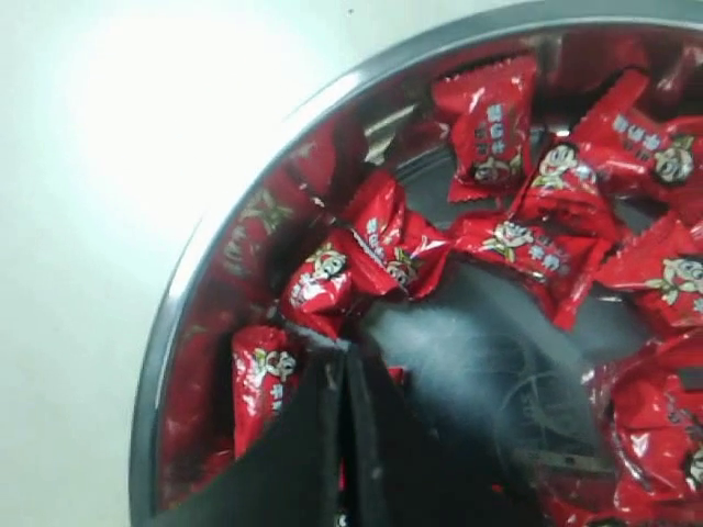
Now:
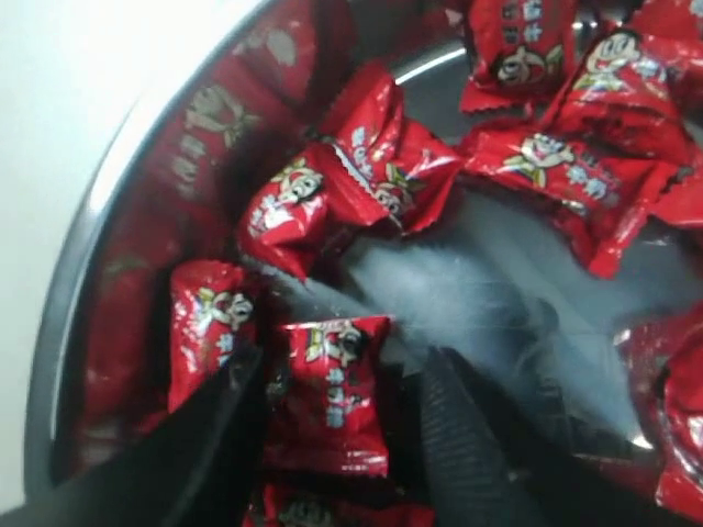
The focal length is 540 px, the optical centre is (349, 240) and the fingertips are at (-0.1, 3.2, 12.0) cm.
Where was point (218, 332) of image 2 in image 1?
[271, 382]
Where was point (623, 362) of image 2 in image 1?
[588, 396]
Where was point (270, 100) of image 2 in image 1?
[303, 197]
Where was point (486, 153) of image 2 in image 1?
[469, 235]
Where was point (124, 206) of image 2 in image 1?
[196, 288]
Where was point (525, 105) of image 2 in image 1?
[495, 200]
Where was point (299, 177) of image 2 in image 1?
[328, 258]
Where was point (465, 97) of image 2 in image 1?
[452, 191]
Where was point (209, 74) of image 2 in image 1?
[261, 184]
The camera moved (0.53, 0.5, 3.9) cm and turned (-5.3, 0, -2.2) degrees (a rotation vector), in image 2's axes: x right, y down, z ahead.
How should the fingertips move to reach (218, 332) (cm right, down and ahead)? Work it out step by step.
Match in image 1: (271, 382)
Lens distortion: small
With the camera's turn undone = (271, 382) rotated by (5.3, 0, 2.2) degrees = (268, 327)
Disparity in x = 268 - 218 = 50 px
Pixels from centre = 268 - 349 = -81 px
Depth = (focal length · move right - pixels from centre · move ahead) / disparity = (540 · 0.53 - (-81) · 3.9) / 50 = (286.2 - (-315.9)) / 50 = 602.1 / 50 = 12.0 cm
Right of the camera = (x - centre x) · depth / focal length = (218 - 349) · 12.0 / 540 = -2.9 cm
Down from the camera = (y - centre y) · depth / focal length = (332 - 240) · 12.0 / 540 = 2.0 cm
Offset = (right, down, depth) - fingertips = (-2.9, 2.0, 12.0) - (-0.1, 3.2, 12.0) = (-2.8, -1.2, 0.0) cm
If I closed now, would that point be between the fingertips? maybe
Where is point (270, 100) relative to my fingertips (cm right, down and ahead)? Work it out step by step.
Match in image 1: (303, 197)
Lens distortion: small
With the camera's turn undone = (303, 197) rotated by (5.3, 0, 2.2) degrees = (305, 144)
Disparity in y = 144 - 100 = 44 px
Pixels from centre = 144 - 240 = -96 px
Depth = (focal length · move down - pixels from centre · move ahead) / disparity = (540 · 0.5 - (-96) · 3.9) / 44 = (270 - (-374.4)) / 44 = 644.4 / 44 = 14.6 cm
Right of the camera = (x - centre x) · depth / focal length = (270 - 349) · 14.6 / 540 = -2.1 cm
Down from the camera = (y - centre y) · depth / focal length = (100 - 240) · 14.6 / 540 = -3.8 cm
Offset = (right, down, depth) - fingertips = (-2.1, -3.8, 14.6) - (-0.1, 3.2, 12.0) = (-2.0, -7.0, 2.6) cm
If I closed now, would that point be between the fingertips? no
